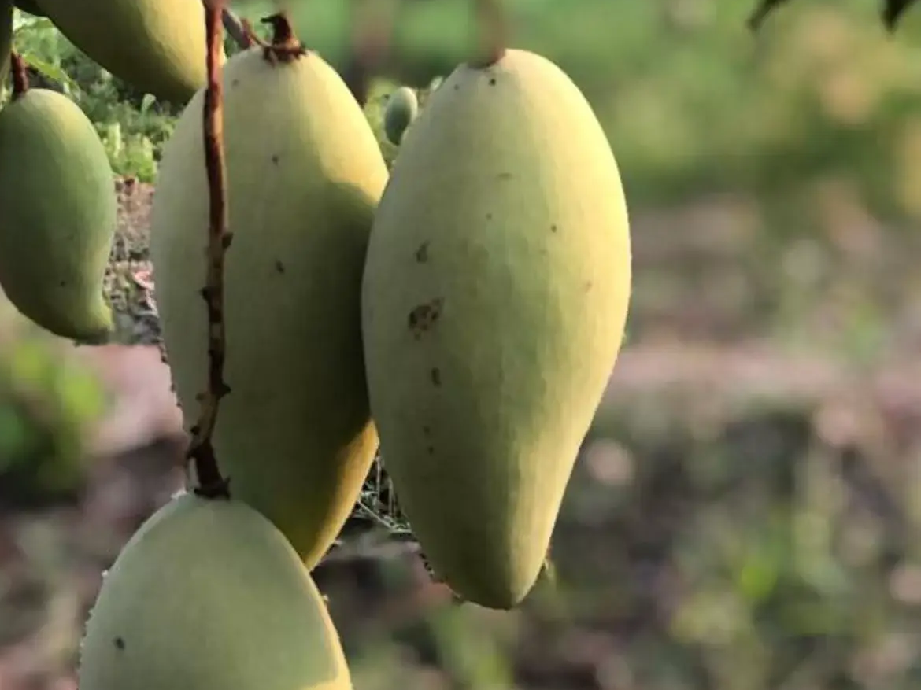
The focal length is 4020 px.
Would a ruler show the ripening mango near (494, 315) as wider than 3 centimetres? Yes
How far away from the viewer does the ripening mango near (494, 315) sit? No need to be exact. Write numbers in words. Ninety-two centimetres
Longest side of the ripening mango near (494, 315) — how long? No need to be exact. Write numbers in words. Thirteen centimetres
